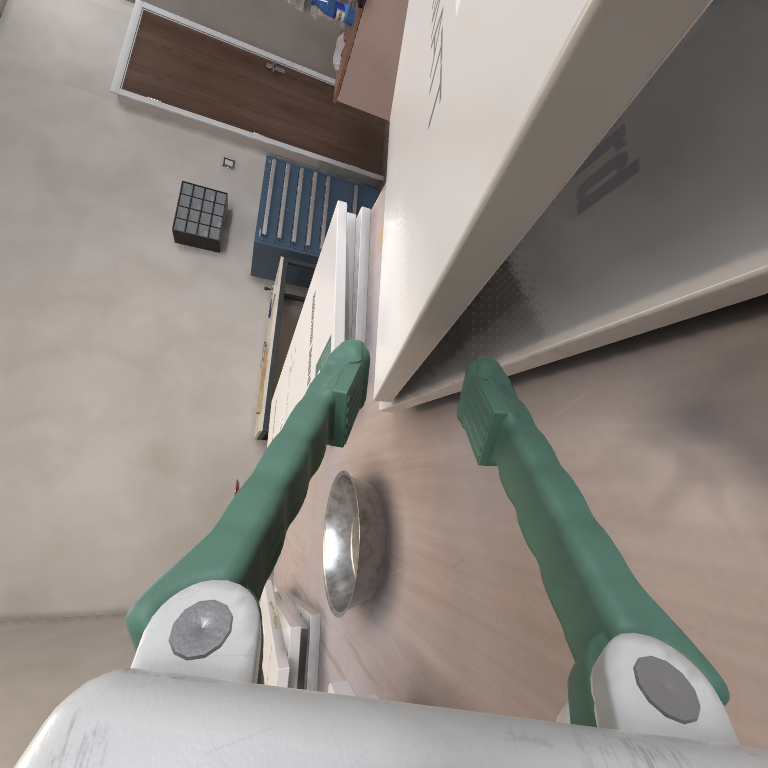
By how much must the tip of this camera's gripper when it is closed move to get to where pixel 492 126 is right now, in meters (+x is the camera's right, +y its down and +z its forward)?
(0.013, -0.062, -0.081)

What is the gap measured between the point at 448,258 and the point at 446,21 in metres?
0.115

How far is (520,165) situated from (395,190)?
0.840 feet

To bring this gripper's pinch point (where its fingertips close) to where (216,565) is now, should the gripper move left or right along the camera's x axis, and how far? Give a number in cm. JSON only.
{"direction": "left", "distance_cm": 4.7}

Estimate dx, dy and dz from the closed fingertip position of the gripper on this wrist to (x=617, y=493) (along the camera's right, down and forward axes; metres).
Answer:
(0.096, 0.052, 0.007)

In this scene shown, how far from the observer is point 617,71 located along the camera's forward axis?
66 millimetres

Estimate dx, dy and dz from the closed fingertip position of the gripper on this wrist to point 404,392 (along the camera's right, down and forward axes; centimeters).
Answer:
(0.4, 0.8, 17.1)

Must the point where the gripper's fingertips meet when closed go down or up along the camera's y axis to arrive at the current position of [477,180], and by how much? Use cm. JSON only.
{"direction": "up", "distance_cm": 5.4}

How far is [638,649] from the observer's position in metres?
0.068

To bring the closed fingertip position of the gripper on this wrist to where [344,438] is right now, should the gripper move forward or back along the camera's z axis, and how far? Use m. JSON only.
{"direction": "back", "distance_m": 0.029}

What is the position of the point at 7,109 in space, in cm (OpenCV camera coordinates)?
(-248.4, -181.1, 256.8)

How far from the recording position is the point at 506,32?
0.298 feet

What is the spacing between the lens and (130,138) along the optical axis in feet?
9.247

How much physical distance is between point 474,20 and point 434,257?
7.0 cm

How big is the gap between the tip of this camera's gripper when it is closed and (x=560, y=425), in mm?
101

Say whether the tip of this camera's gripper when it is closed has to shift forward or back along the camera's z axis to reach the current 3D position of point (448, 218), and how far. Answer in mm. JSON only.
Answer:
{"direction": "back", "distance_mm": 44}

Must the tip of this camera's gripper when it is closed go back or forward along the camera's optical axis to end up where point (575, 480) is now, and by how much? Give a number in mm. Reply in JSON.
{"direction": "forward", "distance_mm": 31}

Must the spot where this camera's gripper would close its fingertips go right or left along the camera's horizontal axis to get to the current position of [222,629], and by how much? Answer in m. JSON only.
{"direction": "left", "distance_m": 0.040}

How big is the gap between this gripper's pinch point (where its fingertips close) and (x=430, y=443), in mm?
199

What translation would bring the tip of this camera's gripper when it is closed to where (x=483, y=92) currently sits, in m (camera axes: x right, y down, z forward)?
(0.013, -0.078, -0.072)
